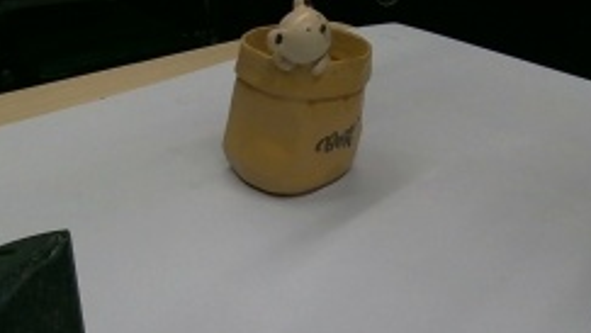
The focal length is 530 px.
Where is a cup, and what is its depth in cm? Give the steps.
Location: (295, 122)
Endpoints: (281, 196), (313, 6)
Span in the image = √((313 - 281)² + (196 - 6)²) = 193 px
Actual span ≈ 10.1 cm
Distance from the camera = focal length × actual span / span in the image = 530 × 10.1 / 193 = 27.7 cm
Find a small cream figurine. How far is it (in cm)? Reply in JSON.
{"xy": [297, 37], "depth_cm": 24.7}
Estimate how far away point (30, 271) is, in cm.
7.7
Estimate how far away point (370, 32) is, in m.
0.612
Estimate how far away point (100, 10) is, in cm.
135.8
